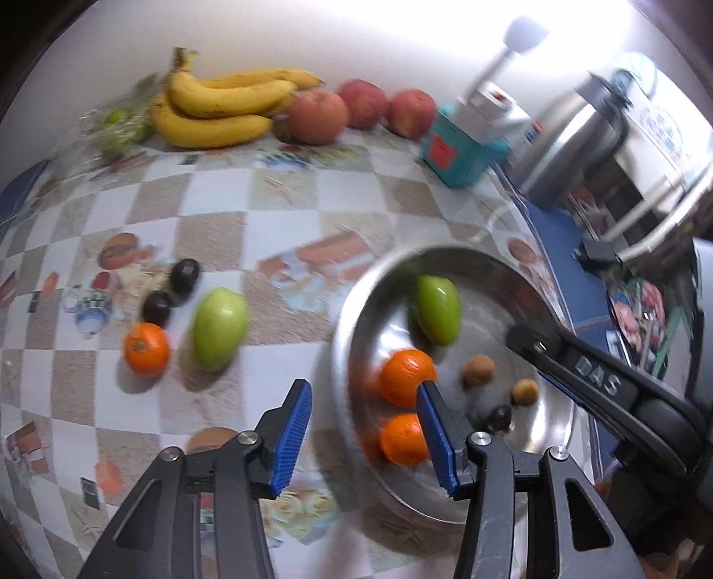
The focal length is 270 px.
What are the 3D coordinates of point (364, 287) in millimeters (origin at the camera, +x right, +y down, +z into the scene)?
(2, -17, 180)

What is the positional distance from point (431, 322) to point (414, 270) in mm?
46

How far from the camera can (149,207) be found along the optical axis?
0.192 metres

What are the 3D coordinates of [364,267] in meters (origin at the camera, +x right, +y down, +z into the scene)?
(0.002, -0.038, 0.223)

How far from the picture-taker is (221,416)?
0.508ft

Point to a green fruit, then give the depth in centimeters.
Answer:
[219, 328], 14.5 centimeters

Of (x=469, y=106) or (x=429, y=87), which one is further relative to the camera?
(x=429, y=87)

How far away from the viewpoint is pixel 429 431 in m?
0.089

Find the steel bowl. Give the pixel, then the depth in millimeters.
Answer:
(352, 321), 169 millimeters

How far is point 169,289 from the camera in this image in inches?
6.87

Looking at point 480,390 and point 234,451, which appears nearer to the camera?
point 234,451

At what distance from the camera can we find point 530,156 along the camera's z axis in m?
0.320

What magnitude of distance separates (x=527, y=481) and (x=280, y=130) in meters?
0.385

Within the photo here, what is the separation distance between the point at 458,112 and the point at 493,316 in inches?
8.35

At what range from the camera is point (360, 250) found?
0.229 meters

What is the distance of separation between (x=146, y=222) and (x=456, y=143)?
0.333 meters

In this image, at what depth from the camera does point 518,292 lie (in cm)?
23.5

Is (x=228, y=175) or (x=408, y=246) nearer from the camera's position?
(x=408, y=246)

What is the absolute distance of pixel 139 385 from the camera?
0.469 ft
